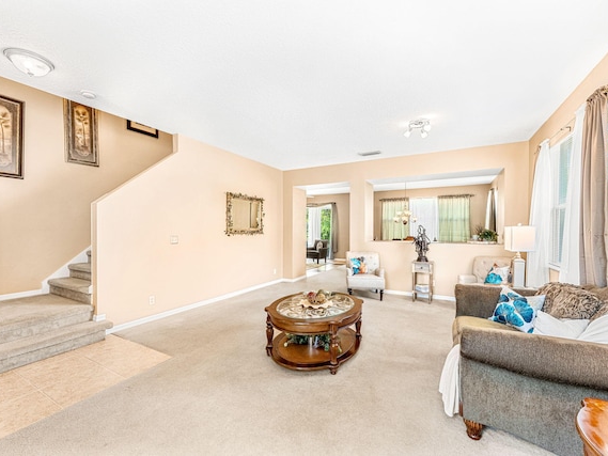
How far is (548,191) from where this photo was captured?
3385 mm

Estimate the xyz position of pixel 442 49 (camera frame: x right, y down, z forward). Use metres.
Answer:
(1.10, -1.43, 2.16)

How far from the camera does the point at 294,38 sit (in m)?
1.97

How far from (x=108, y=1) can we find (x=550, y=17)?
114 inches

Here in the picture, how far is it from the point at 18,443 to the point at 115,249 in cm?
216

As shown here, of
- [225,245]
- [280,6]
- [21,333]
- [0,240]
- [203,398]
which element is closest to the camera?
[280,6]

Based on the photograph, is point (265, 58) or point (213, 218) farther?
point (213, 218)

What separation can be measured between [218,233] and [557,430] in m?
4.53

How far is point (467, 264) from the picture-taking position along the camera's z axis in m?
4.90

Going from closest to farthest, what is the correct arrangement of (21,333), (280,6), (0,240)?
1. (280,6)
2. (21,333)
3. (0,240)

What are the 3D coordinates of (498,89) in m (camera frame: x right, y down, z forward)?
(1.99, -1.43, 2.80)

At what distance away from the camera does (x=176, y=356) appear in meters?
2.70

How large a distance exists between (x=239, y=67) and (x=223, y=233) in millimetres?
3113

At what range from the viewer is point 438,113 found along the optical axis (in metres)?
3.36

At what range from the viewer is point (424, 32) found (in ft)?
6.43

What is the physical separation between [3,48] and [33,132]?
2.02m

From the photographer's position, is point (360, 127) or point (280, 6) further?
point (360, 127)

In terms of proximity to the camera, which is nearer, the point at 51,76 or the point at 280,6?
the point at 280,6

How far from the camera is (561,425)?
1.49 metres

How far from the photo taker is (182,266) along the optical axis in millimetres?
4153

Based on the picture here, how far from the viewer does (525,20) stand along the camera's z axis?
6.16 feet

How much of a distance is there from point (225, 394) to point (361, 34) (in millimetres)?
2954

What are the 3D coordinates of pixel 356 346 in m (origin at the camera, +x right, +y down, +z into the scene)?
(0.56, 1.29, 2.90)
